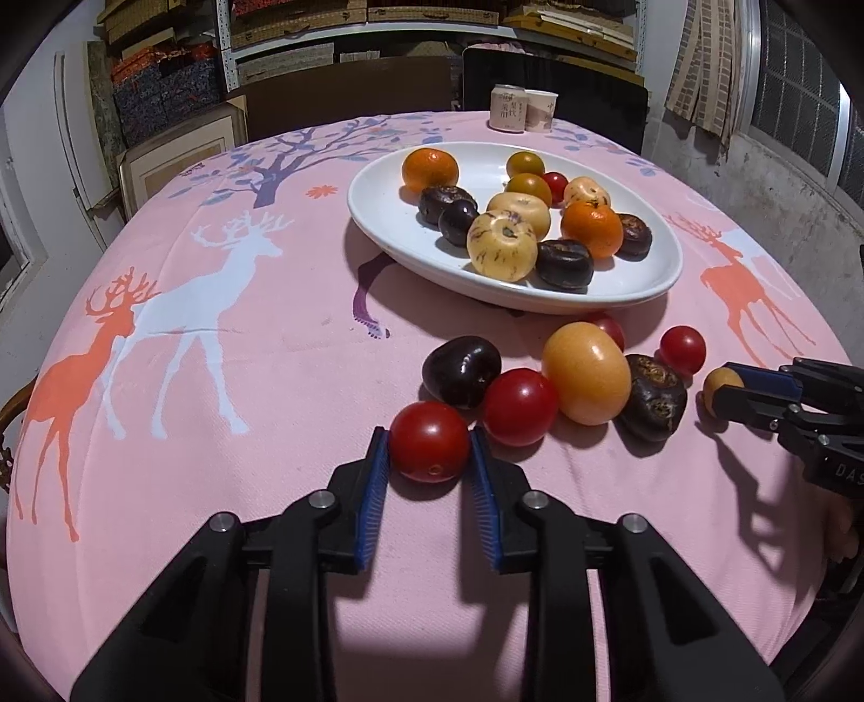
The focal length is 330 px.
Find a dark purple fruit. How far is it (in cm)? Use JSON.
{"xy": [460, 369], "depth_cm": 13.0}
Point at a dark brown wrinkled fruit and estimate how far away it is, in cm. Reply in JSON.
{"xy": [652, 413], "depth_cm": 12.0}
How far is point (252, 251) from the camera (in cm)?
22.9
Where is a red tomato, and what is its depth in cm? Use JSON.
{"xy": [430, 444], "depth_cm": 10.8}
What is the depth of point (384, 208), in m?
0.236
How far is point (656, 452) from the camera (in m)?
0.127
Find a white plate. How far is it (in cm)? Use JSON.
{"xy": [382, 208], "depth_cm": 23.5}
